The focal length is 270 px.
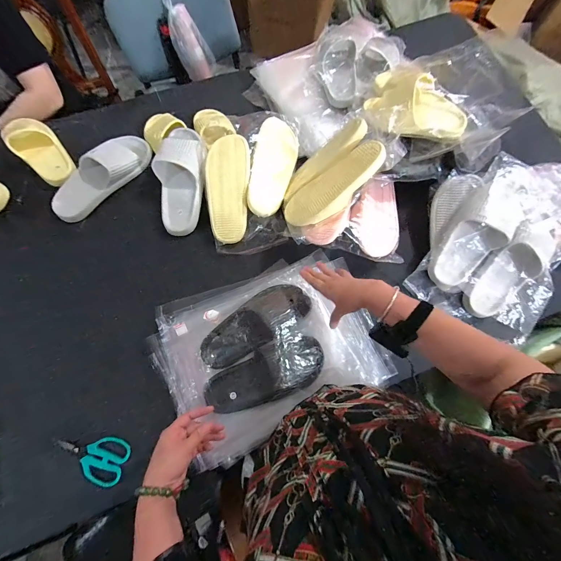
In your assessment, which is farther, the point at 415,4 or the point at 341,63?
the point at 415,4

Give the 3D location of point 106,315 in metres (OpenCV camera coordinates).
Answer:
(-0.449, 0.093, 0.719)

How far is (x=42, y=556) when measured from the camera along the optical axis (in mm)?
1186

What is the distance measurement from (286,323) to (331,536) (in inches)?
15.22

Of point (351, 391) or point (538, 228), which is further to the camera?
point (538, 228)

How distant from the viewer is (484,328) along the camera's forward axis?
1.968 ft

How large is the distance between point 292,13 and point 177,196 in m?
1.637

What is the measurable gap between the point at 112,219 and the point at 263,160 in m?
0.483

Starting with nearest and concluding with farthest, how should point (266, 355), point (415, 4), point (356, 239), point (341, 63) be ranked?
point (266, 355) < point (356, 239) < point (341, 63) < point (415, 4)

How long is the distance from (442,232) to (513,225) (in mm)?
130

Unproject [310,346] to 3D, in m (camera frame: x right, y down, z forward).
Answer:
(0.062, 0.134, 0.549)

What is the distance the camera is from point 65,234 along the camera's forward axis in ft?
2.510

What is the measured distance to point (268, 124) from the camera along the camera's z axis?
70.8cm

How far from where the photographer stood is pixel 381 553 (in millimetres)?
178

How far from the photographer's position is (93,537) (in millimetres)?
830

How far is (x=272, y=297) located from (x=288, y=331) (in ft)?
0.285

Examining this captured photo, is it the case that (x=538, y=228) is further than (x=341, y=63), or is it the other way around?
(x=341, y=63)

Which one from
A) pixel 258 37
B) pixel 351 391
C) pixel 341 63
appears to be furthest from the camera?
pixel 258 37

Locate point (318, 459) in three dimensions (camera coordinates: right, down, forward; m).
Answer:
(0.039, 0.183, 0.273)

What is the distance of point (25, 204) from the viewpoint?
28.64 inches

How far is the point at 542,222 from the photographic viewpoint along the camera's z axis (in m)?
0.588

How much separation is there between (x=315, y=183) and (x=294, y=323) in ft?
1.037

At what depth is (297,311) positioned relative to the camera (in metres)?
0.596
